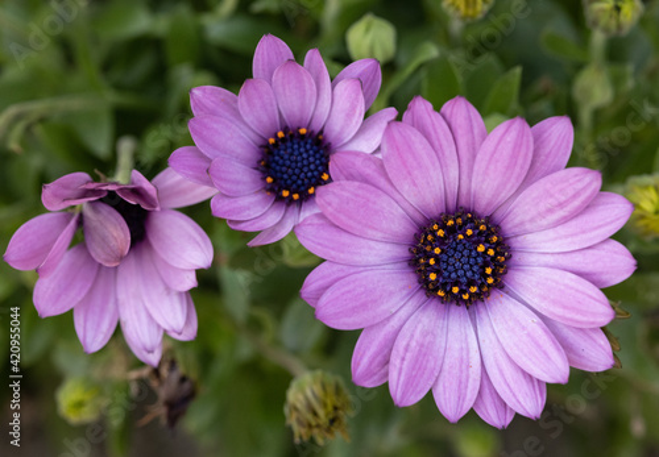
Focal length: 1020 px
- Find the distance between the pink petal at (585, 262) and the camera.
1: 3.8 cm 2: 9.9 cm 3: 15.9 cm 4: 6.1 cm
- 3
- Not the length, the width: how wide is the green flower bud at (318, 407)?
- 1.2 cm
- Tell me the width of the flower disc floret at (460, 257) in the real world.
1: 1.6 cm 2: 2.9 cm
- 1
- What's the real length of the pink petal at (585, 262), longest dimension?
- 1.9 cm
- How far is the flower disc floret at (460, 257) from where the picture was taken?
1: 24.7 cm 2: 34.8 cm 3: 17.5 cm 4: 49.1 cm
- 3
